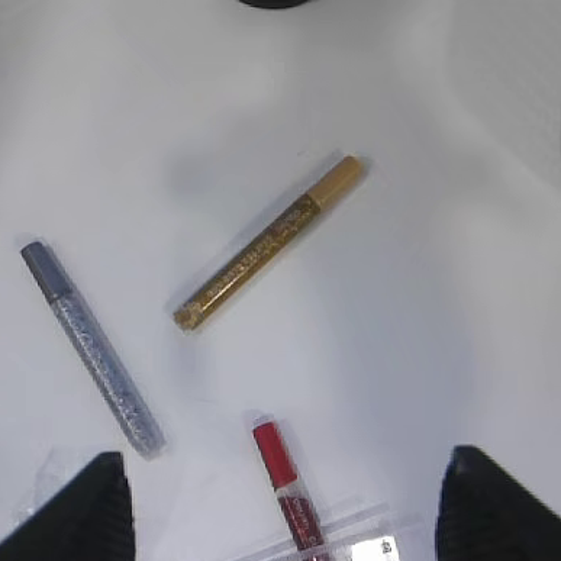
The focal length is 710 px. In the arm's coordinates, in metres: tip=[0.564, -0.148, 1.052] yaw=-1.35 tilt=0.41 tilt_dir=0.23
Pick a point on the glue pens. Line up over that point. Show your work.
Glue pens: pixel (264, 244)
Where the gripper would land: (275, 359)
Offset right in the picture ≈ -0.005 m
Offset up in the picture ≈ 0.062 m
Picture right, in the arm's axes = (cos(yaw), sin(yaw)) = (cos(-1.35), sin(-1.35)) = (0.219, -0.976)
Picture up, in the arm's axes = (-sin(yaw), cos(yaw)) = (0.976, 0.219)
Move = offset right × picture right + offset up × picture up = -0.005 × (0.219, -0.976) + 0.062 × (0.976, 0.219) = (0.059, 0.018) m
Goal = tip + move = (0.564, -0.148) + (0.059, 0.018) = (0.623, -0.130) m
Distance to move = √(0.059² + 0.018²) = 0.062 m
Lined up before the move (within 0.02 m)? 0.062 ≥ 0.02, so no
